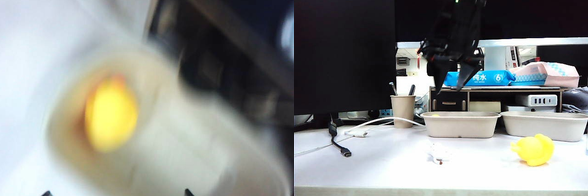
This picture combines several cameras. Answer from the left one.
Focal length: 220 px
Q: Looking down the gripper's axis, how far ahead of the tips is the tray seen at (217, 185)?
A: 3.2 in.
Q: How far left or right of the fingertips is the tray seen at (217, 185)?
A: Right by 3.2 in.
